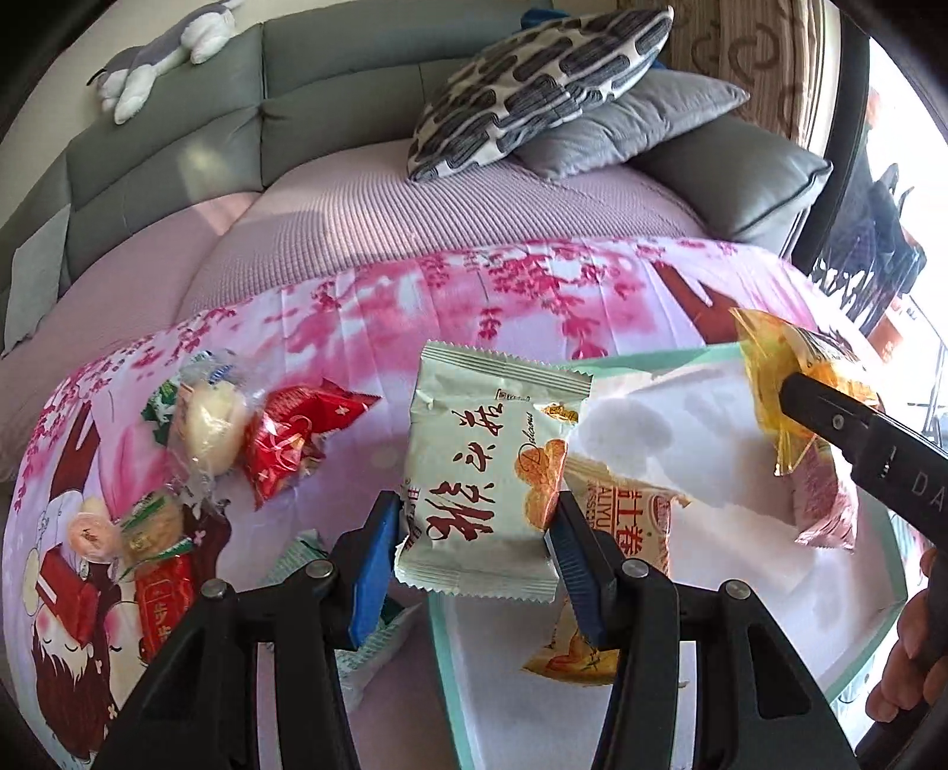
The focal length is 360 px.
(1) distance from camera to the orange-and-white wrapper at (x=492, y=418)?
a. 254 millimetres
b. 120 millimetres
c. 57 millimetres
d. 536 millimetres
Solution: b.
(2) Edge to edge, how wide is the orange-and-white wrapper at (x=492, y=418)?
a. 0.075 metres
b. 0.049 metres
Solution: b.
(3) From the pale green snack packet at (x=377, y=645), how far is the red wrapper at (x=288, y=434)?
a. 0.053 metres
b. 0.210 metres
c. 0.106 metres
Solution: c.
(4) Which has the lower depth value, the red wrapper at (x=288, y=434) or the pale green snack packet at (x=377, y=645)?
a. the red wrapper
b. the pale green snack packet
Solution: b.
